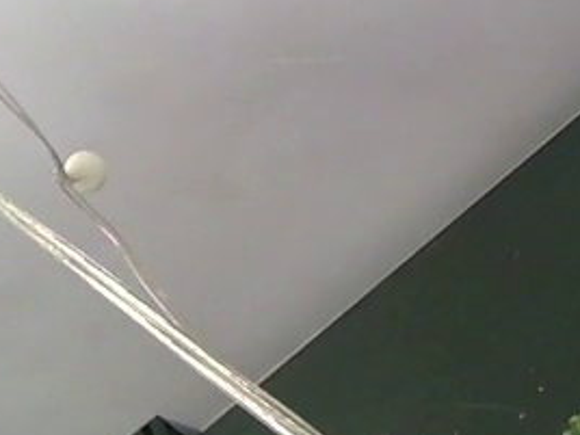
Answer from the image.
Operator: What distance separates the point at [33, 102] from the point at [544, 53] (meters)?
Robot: 0.469 meters
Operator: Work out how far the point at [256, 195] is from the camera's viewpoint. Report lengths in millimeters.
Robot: 761 millimeters
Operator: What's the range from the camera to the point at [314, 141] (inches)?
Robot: 29.8 inches
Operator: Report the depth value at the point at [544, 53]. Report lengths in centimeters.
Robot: 80.8 centimeters
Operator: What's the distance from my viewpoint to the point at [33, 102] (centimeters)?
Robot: 65.7 centimeters
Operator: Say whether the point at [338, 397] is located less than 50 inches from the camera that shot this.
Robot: yes
